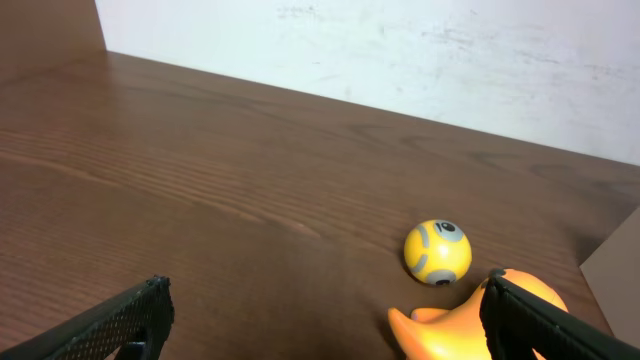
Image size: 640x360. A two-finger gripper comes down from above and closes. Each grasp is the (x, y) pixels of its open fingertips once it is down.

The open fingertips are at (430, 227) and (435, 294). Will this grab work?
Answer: Yes

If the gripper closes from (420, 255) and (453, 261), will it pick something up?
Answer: No

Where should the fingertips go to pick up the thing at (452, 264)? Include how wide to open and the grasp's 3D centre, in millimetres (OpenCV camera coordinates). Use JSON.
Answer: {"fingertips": [[407, 227], [466, 290]], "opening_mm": 78, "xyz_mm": [102, 69, 294]}

